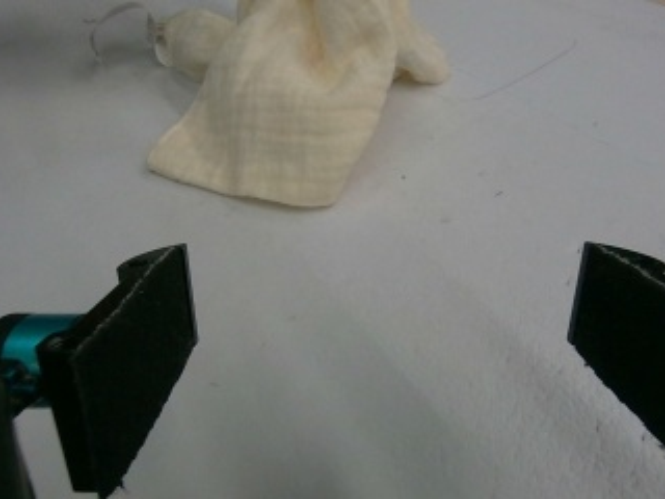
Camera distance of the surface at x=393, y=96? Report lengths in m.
0.261 metres.
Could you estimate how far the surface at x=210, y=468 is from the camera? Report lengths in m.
0.131 metres.
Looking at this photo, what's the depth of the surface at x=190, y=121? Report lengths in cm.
22.8 centimetres.
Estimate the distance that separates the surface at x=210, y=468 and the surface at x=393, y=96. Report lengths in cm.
21.2 centimetres.
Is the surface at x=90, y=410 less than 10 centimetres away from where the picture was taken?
Yes.
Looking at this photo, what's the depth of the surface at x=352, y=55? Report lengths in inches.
8.3 inches.
